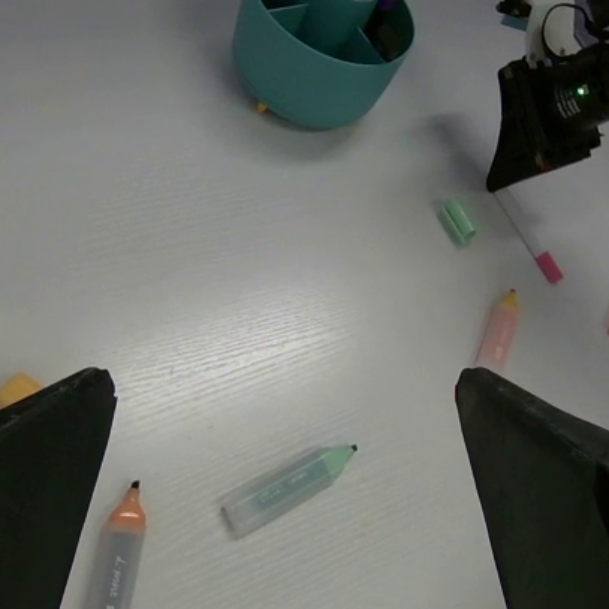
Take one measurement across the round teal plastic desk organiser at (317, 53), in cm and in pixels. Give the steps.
Actual size: about 13.5 cm
Edges: (241, 8), (397, 69)
Size in pixels = sqrt((397 - 241)^2 + (69 - 8)^2) = 168 px
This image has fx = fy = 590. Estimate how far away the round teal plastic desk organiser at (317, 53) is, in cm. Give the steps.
Distance = focal length * actual size / size in pixels = 590 * 13.5 / 168 = 47.4 cm
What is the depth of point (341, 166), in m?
0.536
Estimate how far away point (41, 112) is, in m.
0.450
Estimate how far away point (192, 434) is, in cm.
38.6
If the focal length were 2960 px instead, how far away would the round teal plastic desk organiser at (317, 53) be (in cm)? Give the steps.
Distance = focal length * actual size / size in pixels = 2960 * 13.5 / 168 = 237.9 cm
